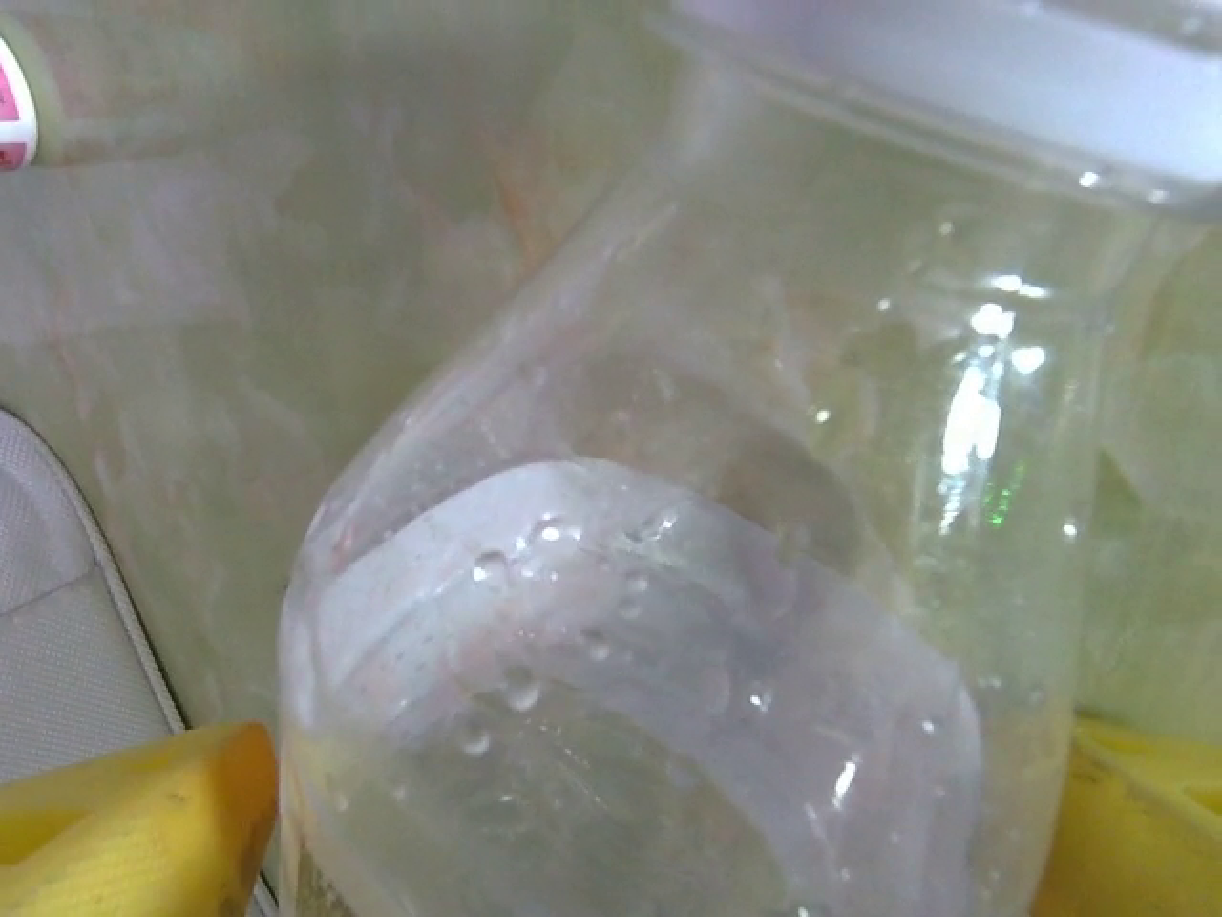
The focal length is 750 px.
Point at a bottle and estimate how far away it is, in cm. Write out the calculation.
Location: (684, 610)
Edges: (421, 392), (1081, 565)
Size in pixels = sqrt((1081 - 421)^2 + (565 - 392)^2) = 682 px
True size ≈ 9.2 cm
Depth = focal length * true size / size in pixels = 750 * 9.2 / 682 = 10.1 cm
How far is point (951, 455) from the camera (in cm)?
8.0
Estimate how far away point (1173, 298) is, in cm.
6.5
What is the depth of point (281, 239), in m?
0.123
